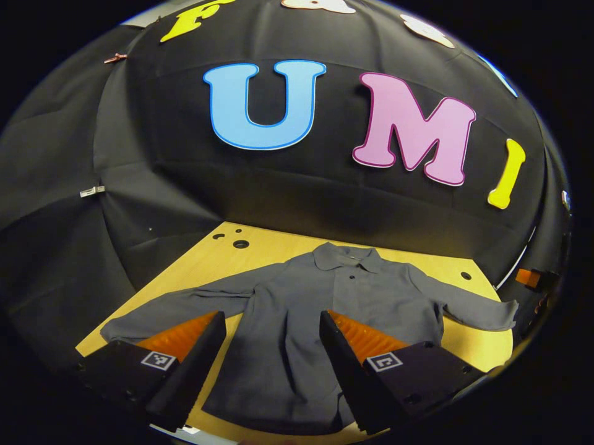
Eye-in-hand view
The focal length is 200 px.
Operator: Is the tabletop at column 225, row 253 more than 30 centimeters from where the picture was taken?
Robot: yes
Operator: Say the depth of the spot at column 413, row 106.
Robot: 35.0 centimeters
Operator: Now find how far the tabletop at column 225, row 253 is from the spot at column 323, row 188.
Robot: 36.7 centimeters
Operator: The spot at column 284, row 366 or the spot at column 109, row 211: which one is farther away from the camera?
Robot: the spot at column 109, row 211
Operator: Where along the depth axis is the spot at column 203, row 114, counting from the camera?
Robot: 45.2 centimeters
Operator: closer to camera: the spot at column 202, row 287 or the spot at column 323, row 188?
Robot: the spot at column 202, row 287
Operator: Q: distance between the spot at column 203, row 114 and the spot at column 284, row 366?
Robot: 71.3 centimeters
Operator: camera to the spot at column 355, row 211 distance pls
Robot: 56.9 centimeters
